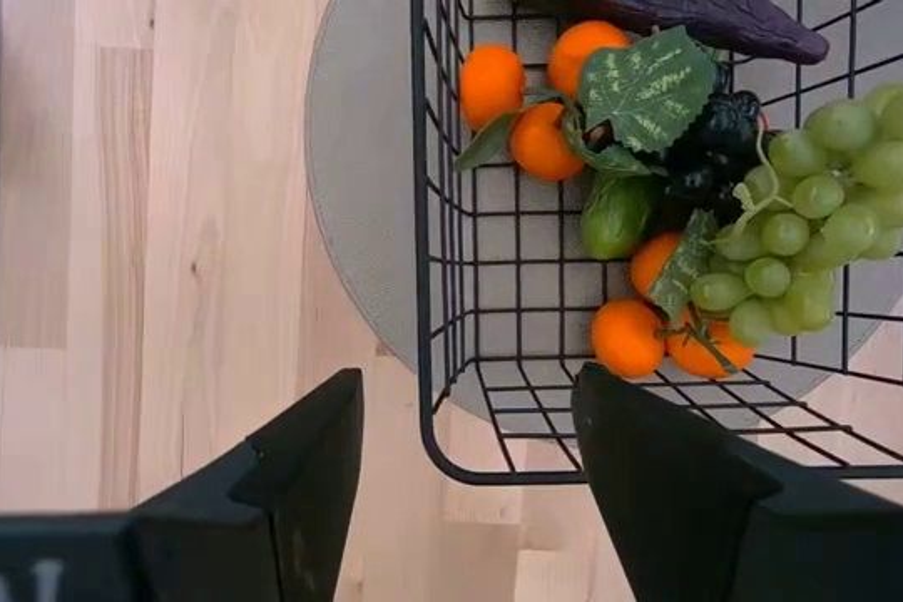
1. is the dark eggplant at <776, 32> on the gripper's right side
Reply YES or NO.
YES.
2. If the gripper moves 10 centimeters in the direction it points, is it still short of the dark eggplant at <776, 32>, or not? Reply YES or NO.
YES.
